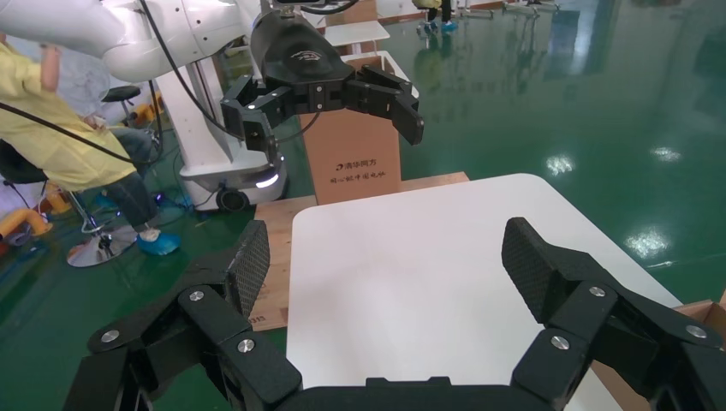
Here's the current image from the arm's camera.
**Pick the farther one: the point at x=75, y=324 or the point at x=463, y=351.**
point at x=75, y=324

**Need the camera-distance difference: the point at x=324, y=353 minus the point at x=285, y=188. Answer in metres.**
-1.91

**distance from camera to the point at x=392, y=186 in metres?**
1.70

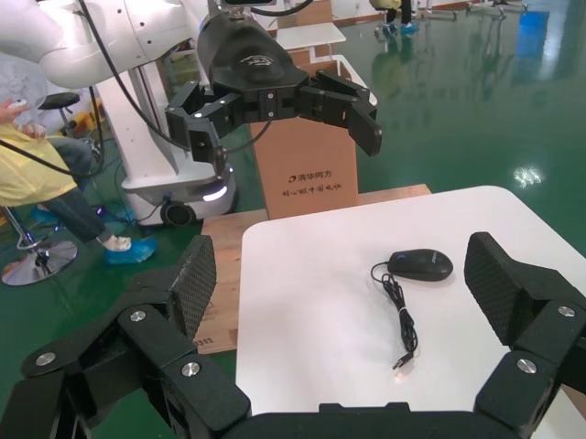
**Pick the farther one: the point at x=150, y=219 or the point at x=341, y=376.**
point at x=150, y=219

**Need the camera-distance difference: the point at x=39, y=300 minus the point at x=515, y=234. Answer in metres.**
1.40

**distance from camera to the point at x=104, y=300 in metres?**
2.05

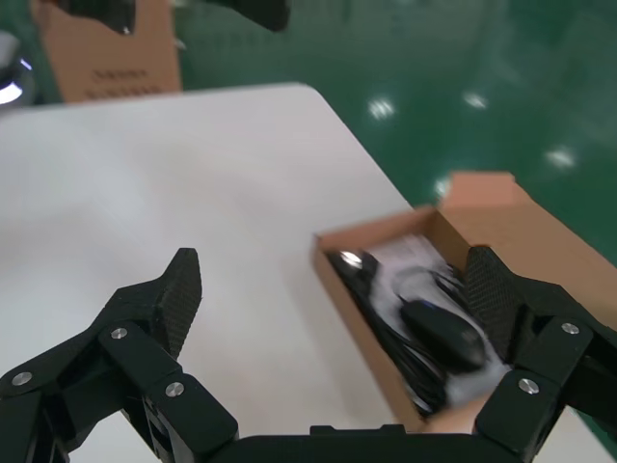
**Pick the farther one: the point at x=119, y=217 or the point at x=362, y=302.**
point at x=119, y=217

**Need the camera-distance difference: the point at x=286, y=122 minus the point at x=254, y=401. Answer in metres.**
0.37

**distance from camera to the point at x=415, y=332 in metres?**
0.43

